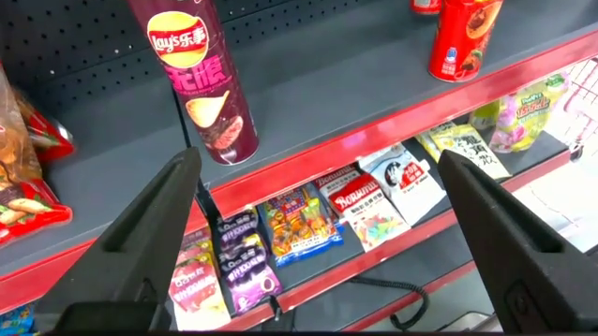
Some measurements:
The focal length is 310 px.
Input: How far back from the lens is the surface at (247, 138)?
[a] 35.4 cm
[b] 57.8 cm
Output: [a]
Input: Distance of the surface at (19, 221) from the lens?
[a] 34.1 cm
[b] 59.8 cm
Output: [a]
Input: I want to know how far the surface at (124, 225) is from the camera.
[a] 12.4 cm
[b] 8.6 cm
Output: [b]
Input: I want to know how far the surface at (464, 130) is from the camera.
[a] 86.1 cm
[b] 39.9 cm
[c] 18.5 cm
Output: [a]
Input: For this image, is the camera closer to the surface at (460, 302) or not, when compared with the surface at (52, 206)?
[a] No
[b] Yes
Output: [a]
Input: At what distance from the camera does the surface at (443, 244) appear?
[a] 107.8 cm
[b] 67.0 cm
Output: [a]
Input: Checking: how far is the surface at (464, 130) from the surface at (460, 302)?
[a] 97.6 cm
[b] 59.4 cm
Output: [b]
